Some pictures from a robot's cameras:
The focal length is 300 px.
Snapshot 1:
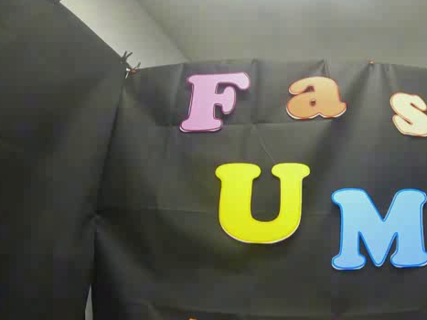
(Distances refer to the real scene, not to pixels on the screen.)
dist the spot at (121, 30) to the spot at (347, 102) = 158.4 cm.
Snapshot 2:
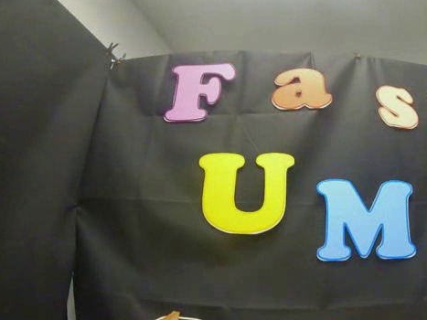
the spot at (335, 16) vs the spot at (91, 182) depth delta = 81.6 cm.
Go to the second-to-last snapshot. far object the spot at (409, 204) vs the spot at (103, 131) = The spot at (103, 131).
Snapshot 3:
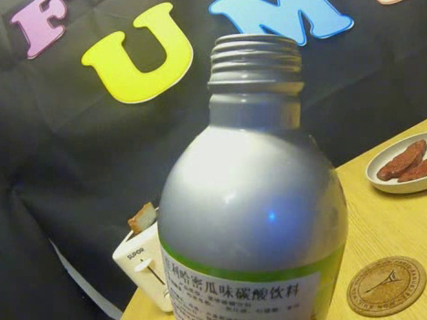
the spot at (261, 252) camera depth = 6.9 cm.
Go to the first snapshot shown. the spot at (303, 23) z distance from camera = 201.9 cm.
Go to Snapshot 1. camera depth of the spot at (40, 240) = 80.6 cm.
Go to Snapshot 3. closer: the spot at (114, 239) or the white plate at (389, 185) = The white plate at (389, 185).
